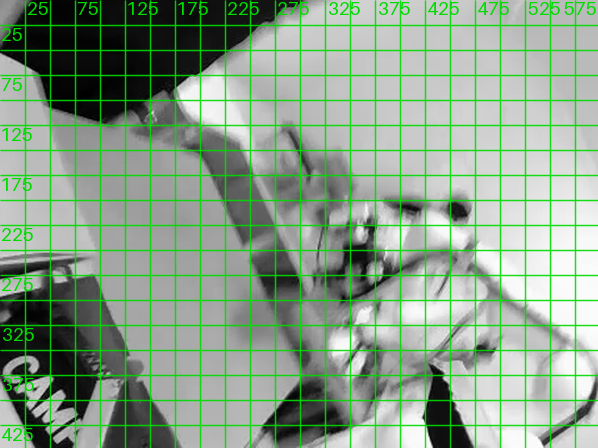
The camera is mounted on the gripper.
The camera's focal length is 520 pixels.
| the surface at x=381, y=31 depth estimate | 3.59 metres |
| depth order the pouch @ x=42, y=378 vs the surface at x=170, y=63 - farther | the surface at x=170, y=63 |
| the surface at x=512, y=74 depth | 3.50 metres |
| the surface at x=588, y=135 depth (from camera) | 3.09 metres |
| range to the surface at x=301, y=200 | 2.40 metres |
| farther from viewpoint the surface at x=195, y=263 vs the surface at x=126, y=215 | the surface at x=195, y=263 |
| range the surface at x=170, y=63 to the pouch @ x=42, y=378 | 0.54 metres |
